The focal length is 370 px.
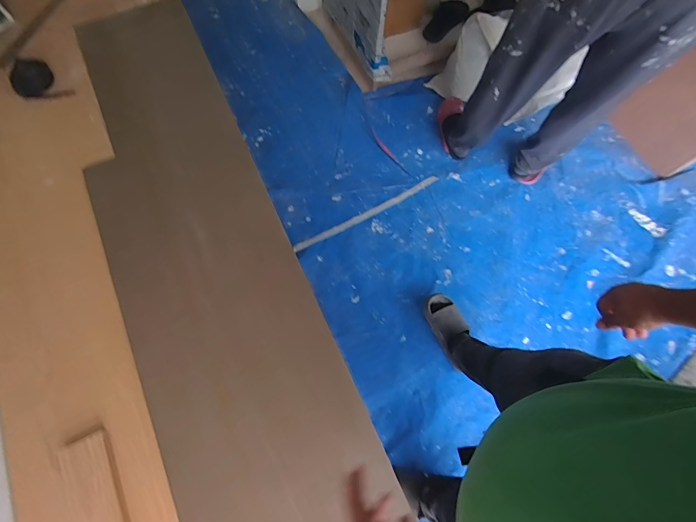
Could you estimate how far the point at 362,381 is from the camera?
4.125 feet

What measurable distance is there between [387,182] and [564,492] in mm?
1362

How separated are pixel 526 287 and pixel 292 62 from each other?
1.424 meters

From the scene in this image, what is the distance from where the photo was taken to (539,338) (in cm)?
129.9

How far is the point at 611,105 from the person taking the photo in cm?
106.6

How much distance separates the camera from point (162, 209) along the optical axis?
801 millimetres

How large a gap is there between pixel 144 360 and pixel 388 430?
2.678 ft

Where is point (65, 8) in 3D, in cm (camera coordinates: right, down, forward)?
(-78.4, -69.9, 102.7)

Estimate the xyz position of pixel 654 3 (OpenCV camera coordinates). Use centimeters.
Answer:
(63.2, -53.1, 76.4)

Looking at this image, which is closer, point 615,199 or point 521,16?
point 521,16

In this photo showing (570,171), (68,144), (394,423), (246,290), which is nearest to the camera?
(246,290)

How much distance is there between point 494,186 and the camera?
1.506 meters

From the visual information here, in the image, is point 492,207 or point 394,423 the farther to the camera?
point 492,207

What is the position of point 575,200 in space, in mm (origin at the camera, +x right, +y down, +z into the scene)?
(901, -241, 1466)

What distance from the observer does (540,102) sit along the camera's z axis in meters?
1.406

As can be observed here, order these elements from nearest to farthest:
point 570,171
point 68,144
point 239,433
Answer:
point 239,433, point 68,144, point 570,171

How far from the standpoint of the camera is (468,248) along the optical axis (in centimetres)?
141.3

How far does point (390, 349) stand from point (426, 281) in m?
0.286

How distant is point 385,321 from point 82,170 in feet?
3.191

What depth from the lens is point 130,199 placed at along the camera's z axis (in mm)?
807

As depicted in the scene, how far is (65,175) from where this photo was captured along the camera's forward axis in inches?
31.94

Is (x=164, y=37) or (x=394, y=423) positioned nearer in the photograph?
(x=164, y=37)

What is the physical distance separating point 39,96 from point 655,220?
1.998 m
